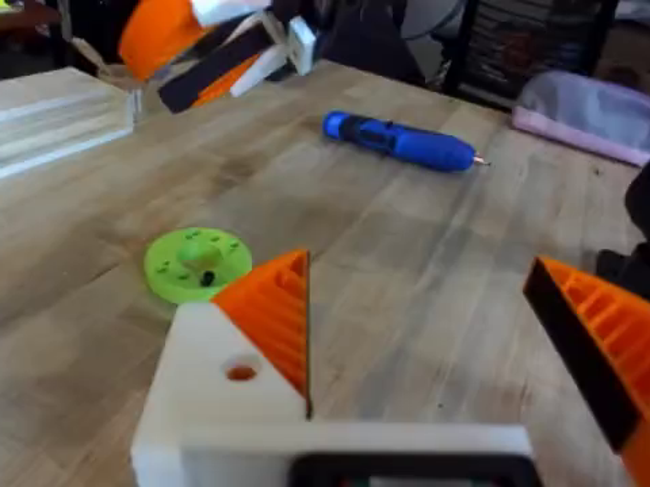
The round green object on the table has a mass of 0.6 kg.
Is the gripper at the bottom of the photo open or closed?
The gripper is open, with a wide gap between its fingers.
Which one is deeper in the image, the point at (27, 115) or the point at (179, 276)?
the point at (27, 115)
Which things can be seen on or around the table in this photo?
A wooden tabletop holds a blue pen-shaped tool, a round green object, a pale stack at the left and a pinkish-purple translucent case, with orange, white and black gripper parts in view.
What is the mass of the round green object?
0.6 kg
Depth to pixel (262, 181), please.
approximately 0.584 metres
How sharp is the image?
Somewhat blurry and soft
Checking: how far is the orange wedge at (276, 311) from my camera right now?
approximately 0.132 metres
